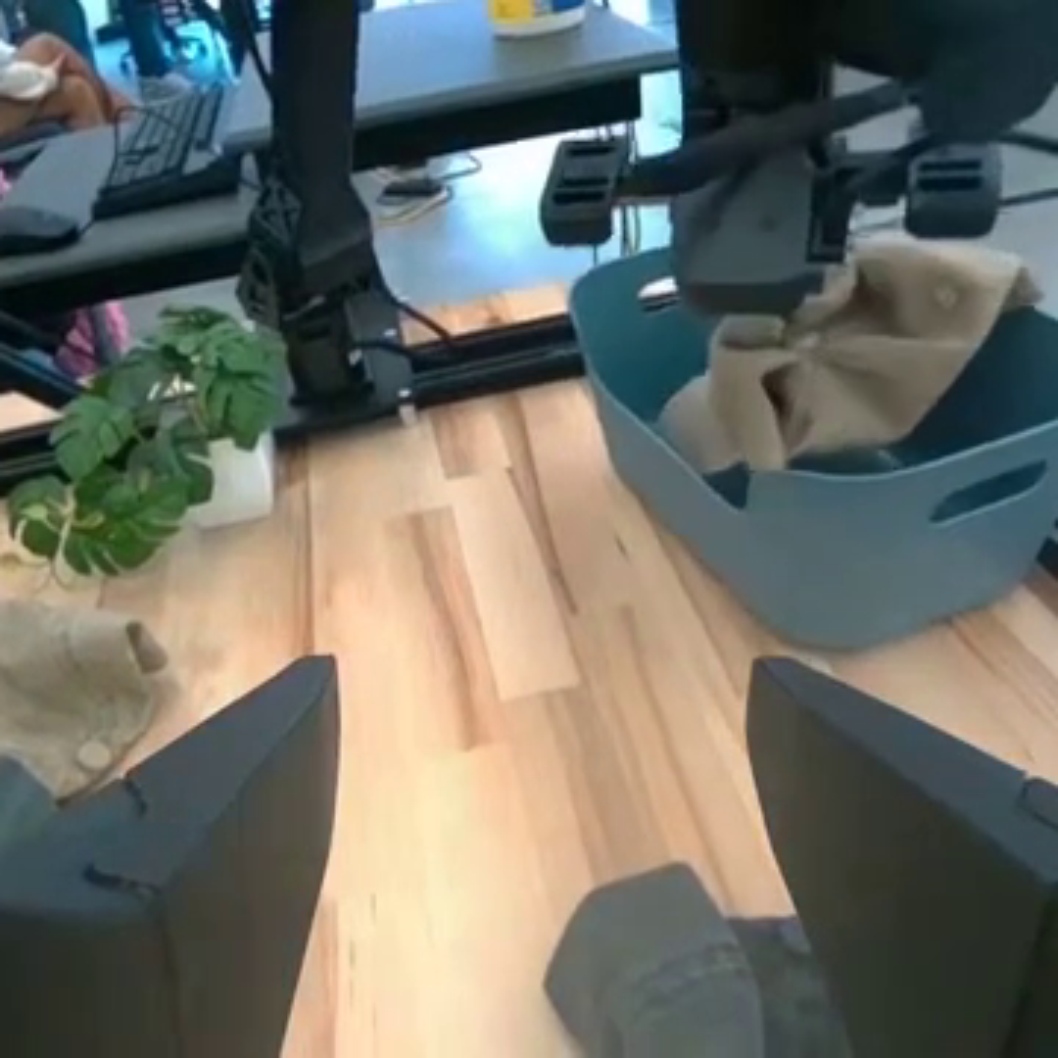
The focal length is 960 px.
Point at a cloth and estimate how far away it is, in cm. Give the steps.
Pixel: (827, 380)
Opposite edges: (680, 450), (1021, 265)
Apparent size = sqrt((1021 - 680)^2 + (450 - 265)^2) = 388 px
Actual size: about 18.1 cm
Depth = focal length * actual size / apparent size = 960 * 18.1 / 388 = 44.8 cm
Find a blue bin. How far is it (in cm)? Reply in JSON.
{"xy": [865, 542], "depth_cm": 40.2}
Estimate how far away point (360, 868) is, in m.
0.41
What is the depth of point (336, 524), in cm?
62.7
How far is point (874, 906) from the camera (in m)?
0.08
